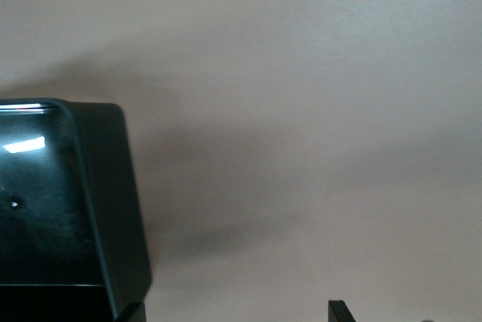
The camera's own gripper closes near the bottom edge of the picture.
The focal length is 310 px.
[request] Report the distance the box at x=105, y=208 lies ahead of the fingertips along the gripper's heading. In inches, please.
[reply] 4.2
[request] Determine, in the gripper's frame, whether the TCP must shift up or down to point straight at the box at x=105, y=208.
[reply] up
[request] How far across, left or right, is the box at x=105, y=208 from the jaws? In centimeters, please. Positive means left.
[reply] 12.0
